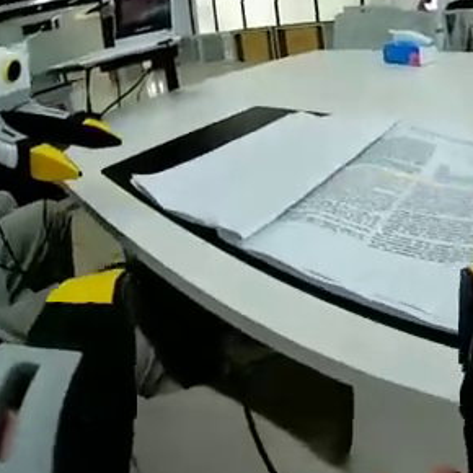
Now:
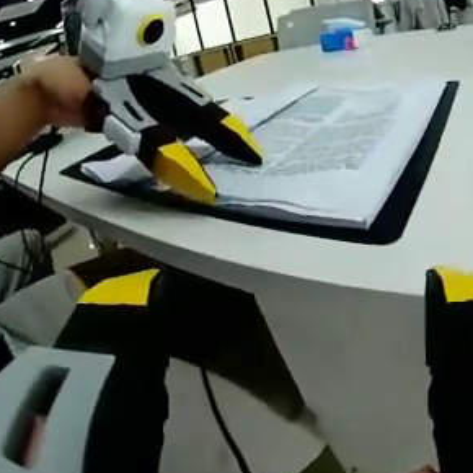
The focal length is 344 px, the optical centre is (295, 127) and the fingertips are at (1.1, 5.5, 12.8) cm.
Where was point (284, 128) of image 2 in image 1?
[380, 175]
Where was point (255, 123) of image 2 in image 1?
[345, 159]
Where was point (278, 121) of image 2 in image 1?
[370, 164]
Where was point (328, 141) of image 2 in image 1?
[435, 209]
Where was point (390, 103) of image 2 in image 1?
out of view
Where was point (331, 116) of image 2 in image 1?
[428, 169]
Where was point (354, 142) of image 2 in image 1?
[470, 224]
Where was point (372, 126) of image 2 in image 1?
out of view
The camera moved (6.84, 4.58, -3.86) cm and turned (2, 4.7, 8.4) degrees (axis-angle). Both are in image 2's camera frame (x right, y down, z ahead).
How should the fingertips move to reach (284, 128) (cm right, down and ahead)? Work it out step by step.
In image 1: (380, 175)
Lens distortion: small
With the camera's turn undone = (380, 175) rotated by (-2, -4.7, -8.4) degrees = (358, 176)
Parallax in x = 358 - 284 = 74 px
Pixels from centre = 358 - 295 = 63 px
Depth = (focal length · move right - pixels from centre · move ahead) / parallax = (344 · 6.84 - 63 · (-3.86)) / 74 = (2352.96 - (-243.18)) / 74 = 2596.14 / 74 = 35.1 cm
Right of the camera = (x - centre x) · depth / focal length = (284 - 295) · 35.1 / 344 = -1.1 cm
Down from the camera = (y - centre y) · depth / focal length = (128 - 127) · 35.1 / 344 = 0.1 cm
From the fingertips = (right, down, depth) - fingertips = (-1.1, 0.1, 35.1) - (1.1, 5.5, 12.8) = (-2.2, -5.4, 22.3) cm
Between the fingers? no
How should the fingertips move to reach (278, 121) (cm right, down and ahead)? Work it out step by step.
In image 1: (370, 164)
Lens distortion: small
With the camera's turn undone = (370, 164) rotated by (-2, -4.7, -8.4) degrees = (347, 166)
Parallax in x = 347 - 278 = 69 px
Pixels from centre = 347 - 295 = 52 px
Depth = (focal length · move right - pixels from centre · move ahead) / parallax = (344 · 6.84 - 52 · (-3.86)) / 69 = (2352.96 - (-200.72)) / 69 = 2553.68 / 69 = 37.0 cm
Right of the camera = (x - centre x) · depth / focal length = (278 - 295) · 37.0 / 344 = -1.8 cm
Down from the camera = (y - centre y) · depth / focal length = (121 - 127) · 37.0 / 344 = -0.6 cm
From the fingertips = (right, down, depth) - fingertips = (-1.8, -0.6, 37.0) - (1.1, 5.5, 12.8) = (-2.9, -6.1, 24.2) cm
Between the fingers? no
